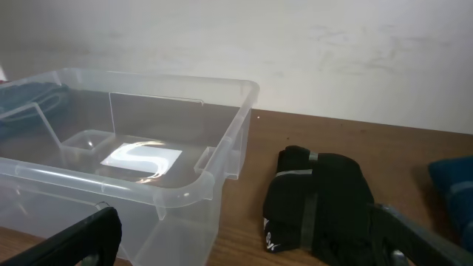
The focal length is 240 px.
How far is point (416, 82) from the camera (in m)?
0.509
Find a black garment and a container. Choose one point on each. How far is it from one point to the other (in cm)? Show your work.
Black garment: pixel (319, 196), depth ≈ 28.1 cm
Container: pixel (123, 140), depth ≈ 47.7 cm
Offset in the image plane ≈ 32.6 cm
Depth offset = 47.7 − 28.1 = 19.6 cm
Straight-line distance = √(offset in the image plane² + depth offset²) = √(32.6² + 19.6²) = 38.0 cm
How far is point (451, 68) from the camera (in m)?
0.480
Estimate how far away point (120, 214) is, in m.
0.089
